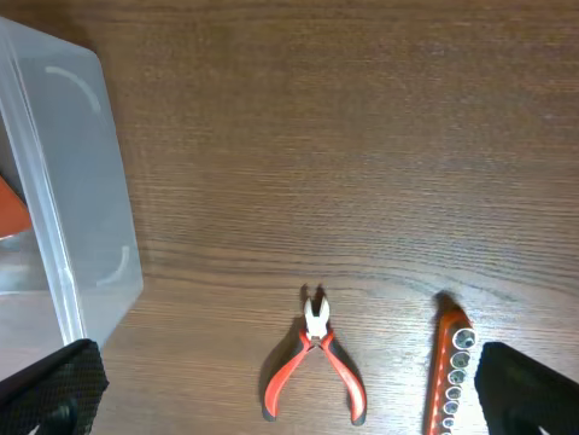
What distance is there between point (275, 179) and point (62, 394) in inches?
7.29

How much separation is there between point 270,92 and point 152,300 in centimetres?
16.8

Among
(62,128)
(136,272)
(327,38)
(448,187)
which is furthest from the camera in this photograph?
(136,272)

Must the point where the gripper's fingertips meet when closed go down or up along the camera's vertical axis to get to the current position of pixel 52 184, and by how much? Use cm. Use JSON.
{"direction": "up", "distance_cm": 4.9}

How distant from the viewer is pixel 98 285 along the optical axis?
207 mm

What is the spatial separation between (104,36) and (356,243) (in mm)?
201

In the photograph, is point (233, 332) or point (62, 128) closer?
point (62, 128)

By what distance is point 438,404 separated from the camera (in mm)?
280

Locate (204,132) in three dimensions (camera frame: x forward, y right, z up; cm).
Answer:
(24.4, -5.3, 5.3)

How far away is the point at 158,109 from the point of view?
242 millimetres

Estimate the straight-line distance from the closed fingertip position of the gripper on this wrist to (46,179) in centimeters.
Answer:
12.8

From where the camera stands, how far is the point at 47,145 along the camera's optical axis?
0.164 meters

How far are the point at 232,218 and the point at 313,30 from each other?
4.89 inches

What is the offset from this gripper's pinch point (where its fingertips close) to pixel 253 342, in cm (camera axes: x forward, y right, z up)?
(19.2, -2.5, -5.7)

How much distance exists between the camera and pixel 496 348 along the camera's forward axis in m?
0.087

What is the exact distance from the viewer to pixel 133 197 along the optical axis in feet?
0.852

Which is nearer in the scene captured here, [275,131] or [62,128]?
[62,128]

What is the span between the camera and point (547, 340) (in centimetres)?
27.1

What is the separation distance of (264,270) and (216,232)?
1.64 inches

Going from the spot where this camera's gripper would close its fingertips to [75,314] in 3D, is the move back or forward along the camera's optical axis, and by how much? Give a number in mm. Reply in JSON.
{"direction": "forward", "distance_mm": 80}

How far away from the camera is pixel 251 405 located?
0.304 m

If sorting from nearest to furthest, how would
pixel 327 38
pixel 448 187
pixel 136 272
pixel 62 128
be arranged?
pixel 62 128 < pixel 327 38 < pixel 448 187 < pixel 136 272

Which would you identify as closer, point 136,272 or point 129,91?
point 129,91

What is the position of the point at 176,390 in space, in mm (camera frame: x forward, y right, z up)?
(305, -88, -136)

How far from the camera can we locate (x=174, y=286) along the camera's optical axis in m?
0.277

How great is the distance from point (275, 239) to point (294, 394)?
126mm

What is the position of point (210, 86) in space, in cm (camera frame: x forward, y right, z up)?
(23.6, -4.8, 7.9)
